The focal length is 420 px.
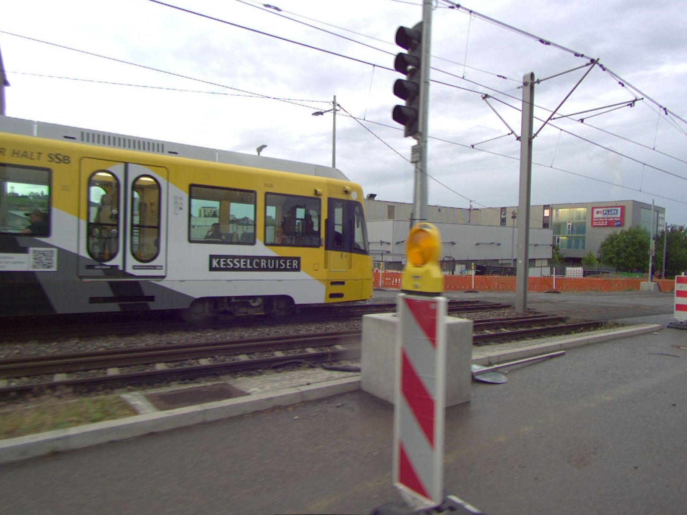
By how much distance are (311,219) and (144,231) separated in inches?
162

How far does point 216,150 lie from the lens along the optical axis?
913 cm

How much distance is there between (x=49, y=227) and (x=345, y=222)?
6.34 meters

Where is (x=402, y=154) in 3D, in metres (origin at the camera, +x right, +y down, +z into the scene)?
(0.63, -1.06, 4.58)

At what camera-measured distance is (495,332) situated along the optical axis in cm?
947

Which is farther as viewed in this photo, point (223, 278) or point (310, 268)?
point (310, 268)

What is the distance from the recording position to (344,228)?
423 inches

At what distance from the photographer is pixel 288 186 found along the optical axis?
9769mm

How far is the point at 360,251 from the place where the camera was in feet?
36.5

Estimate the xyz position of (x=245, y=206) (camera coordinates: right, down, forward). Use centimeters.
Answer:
(-216, -108, 923)

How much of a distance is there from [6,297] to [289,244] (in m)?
5.43

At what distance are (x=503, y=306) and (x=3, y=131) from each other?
13368 millimetres

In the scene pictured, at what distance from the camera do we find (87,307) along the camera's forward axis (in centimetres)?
926

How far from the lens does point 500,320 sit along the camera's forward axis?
441 inches

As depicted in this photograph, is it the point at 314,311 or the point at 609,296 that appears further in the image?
the point at 609,296

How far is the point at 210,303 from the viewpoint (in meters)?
9.13

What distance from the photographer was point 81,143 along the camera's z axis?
738 centimetres

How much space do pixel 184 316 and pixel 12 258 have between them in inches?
129

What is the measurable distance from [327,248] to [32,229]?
6.03 meters

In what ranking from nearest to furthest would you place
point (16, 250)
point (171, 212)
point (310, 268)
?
1. point (16, 250)
2. point (171, 212)
3. point (310, 268)

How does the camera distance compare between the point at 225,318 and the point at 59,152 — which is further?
the point at 225,318

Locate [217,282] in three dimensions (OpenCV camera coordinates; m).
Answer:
(-2.71, 0.51, 8.89)

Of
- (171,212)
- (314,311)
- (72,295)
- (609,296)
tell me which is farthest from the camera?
(609,296)
